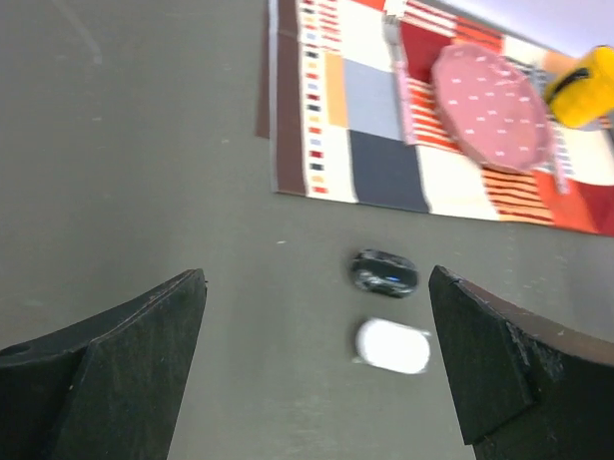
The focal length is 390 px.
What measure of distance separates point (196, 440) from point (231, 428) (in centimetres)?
2.5

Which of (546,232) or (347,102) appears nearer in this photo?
(347,102)

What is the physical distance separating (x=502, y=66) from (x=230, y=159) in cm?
43.3

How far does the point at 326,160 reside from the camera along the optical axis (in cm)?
39.4

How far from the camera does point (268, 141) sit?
14.81 inches

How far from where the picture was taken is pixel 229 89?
0.380 m

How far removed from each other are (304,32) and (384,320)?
0.329 m

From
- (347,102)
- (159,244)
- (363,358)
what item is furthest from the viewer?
(347,102)

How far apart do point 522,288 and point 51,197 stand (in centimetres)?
46.9

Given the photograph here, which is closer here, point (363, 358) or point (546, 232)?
point (363, 358)

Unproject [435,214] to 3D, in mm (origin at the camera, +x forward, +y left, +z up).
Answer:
(422, -140, 17)

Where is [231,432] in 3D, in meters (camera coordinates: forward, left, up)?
(0.282, 0.055, -0.147)

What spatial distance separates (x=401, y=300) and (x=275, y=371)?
5.51 inches

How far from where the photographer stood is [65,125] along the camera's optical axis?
0.310m

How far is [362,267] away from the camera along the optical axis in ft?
1.129

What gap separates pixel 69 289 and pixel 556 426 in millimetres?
294

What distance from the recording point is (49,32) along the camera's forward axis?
331 mm

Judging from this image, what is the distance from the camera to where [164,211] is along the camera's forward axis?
1.039 feet

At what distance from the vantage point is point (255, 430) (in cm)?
28.8

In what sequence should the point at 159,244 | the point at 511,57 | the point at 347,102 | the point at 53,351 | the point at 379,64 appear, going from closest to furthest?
the point at 53,351
the point at 159,244
the point at 347,102
the point at 379,64
the point at 511,57

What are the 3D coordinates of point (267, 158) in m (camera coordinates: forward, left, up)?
(0.369, 0.038, 0.068)

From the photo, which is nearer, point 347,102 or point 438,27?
point 347,102

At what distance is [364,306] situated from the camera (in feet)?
1.165
